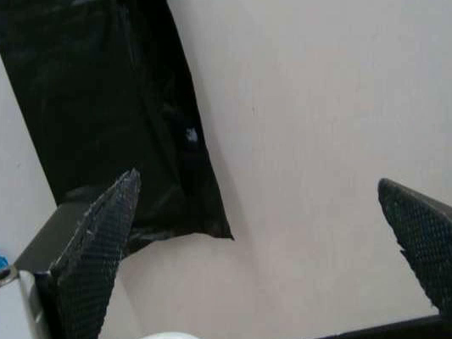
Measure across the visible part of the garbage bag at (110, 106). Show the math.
True size: about 28.6 cm
Opposite edges: (28, 127), (193, 86)
Size in pixels = sqrt((193 - 28)^2 + (127 - 86)^2) = 170 px
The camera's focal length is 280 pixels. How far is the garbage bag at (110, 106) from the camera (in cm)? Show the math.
Distance = focal length * true size / size in pixels = 280 * 28.6 / 170 = 47.1 cm
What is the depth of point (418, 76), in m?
0.43
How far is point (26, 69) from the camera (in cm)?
43.9
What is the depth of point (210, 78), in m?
0.48
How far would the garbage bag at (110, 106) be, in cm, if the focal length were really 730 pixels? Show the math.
Distance = focal length * true size / size in pixels = 730 * 28.6 / 170 = 122.8 cm
